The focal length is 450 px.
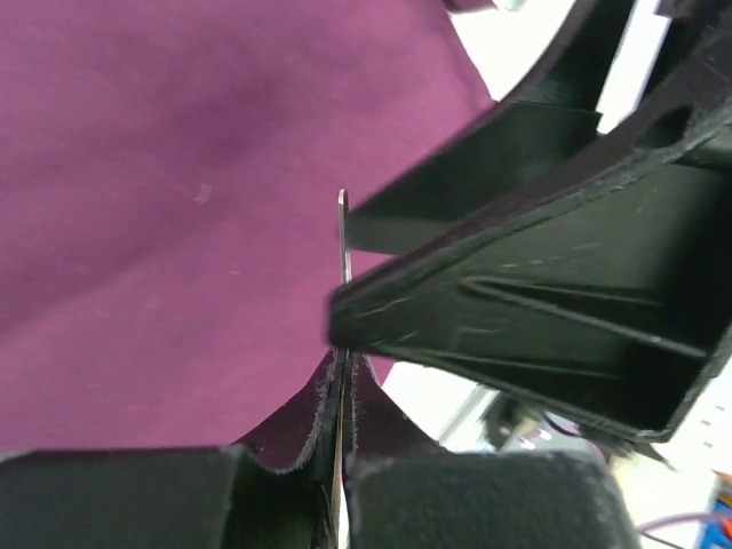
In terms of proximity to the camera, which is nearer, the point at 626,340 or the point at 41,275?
the point at 626,340

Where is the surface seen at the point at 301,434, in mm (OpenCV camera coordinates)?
(-13, 28, 79)

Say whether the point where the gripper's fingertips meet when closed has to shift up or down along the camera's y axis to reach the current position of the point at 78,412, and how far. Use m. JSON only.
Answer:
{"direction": "down", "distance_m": 0.033}

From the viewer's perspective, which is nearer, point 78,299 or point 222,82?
point 78,299

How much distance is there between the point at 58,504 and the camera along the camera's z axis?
0.101 ft

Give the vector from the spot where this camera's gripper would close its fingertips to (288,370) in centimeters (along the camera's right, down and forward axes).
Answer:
(-4.3, 3.1, 12.1)

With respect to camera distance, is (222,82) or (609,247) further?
(222,82)

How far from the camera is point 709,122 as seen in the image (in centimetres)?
7.1

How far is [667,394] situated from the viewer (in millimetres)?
97

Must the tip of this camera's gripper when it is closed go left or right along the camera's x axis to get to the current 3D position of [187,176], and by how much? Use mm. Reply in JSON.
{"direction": "left", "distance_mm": 76}

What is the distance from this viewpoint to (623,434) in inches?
3.94

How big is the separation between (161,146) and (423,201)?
11.7cm

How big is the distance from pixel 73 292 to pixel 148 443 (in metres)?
0.08

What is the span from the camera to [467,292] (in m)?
0.10

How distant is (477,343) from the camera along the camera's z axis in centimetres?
10.7

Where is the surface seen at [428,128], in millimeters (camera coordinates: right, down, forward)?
(38, -103, 305)

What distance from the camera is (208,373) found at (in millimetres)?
231

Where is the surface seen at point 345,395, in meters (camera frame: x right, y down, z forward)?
(-0.006, 0.027, 0.103)

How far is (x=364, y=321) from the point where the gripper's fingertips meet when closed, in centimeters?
4.6

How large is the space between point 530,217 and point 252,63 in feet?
0.57

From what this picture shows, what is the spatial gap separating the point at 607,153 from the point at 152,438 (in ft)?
0.74

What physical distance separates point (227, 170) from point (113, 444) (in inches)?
5.43

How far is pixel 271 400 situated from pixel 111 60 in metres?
0.19

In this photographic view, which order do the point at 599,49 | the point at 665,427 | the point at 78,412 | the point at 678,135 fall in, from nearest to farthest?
the point at 678,135
the point at 665,427
the point at 599,49
the point at 78,412

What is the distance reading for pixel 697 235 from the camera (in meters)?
0.09

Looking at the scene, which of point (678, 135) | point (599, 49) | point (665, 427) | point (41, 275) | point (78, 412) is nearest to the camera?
point (678, 135)

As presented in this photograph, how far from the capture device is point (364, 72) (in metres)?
0.26
